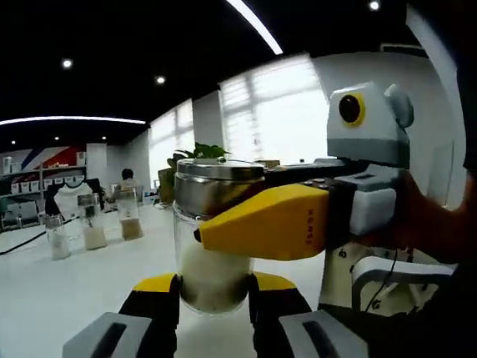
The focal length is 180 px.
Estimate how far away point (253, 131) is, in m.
2.422
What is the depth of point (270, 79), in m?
2.089
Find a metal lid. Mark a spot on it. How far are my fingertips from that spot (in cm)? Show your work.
Where the fingertips would meet: pixel (211, 264), depth ~ 12.4 cm
Metal lid: pixel (214, 168), depth ~ 7.2 cm
Forward = object depth - fingertip depth = 7.2 - 12.4 = -5.2 cm
Right of the fingertips ~ 0.2 cm
Down from the fingertips ~ -6.2 cm
Total distance = sqrt(forward**2 + right**2 + down**2) = sqrt((-5.2)**2 + 0.2**2 + (-6.2)**2) = 8.1 cm
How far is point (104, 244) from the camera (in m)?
0.323
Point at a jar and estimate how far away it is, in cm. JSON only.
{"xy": [90, 215], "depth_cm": 29.7}
